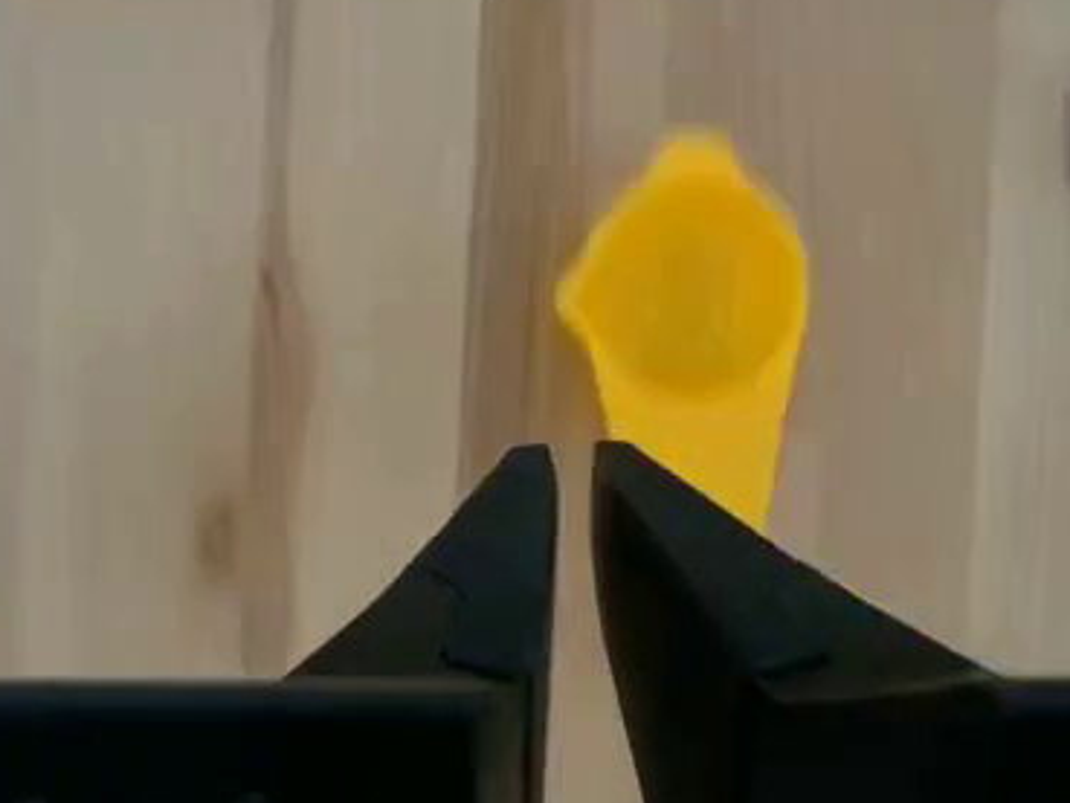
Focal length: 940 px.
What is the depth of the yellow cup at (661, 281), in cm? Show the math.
Physical size ≈ 5.7 cm
Edge pixels: (589, 235), (794, 367)
Size in the image = √((794 - 589)² + (367 - 235)²) = 244 px
Distance from the camera = focal length × physical size / size in the image = 940 × 5.7 / 244 = 22.0 cm
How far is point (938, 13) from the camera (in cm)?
24.5
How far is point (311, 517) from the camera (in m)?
0.208
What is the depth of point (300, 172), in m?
0.206
